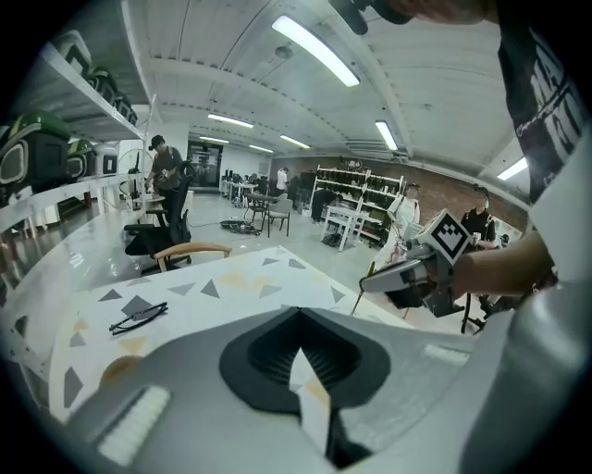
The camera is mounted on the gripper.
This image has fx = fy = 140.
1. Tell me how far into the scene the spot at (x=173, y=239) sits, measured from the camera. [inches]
The z-distance from the camera to the spot at (x=173, y=239) is 35.6in.
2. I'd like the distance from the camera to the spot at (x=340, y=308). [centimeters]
From where the picture was taken, the spot at (x=340, y=308) is about 35.6cm away.
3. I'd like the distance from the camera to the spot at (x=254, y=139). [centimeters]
Measured from the camera, the spot at (x=254, y=139) is 466.9cm away.
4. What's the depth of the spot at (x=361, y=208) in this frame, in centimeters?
The camera sees the spot at (x=361, y=208) at a depth of 404.9cm.
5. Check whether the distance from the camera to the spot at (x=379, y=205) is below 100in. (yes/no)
no
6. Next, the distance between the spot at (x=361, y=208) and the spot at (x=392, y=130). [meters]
The estimated distance from the spot at (x=392, y=130) to the spot at (x=361, y=208) is 2.292m.
